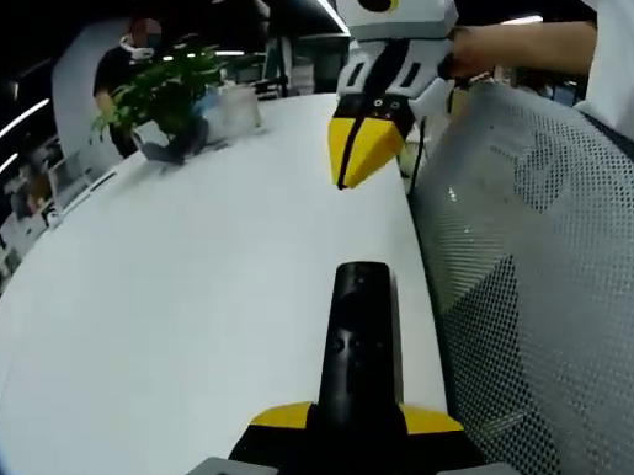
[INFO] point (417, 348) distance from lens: 5.3 in
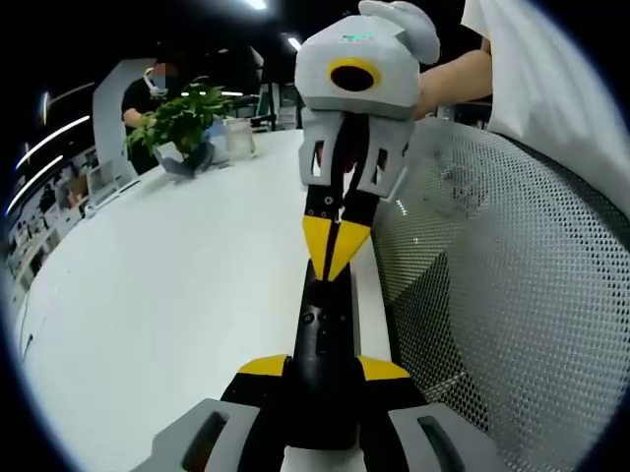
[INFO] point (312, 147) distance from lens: 5.3 in
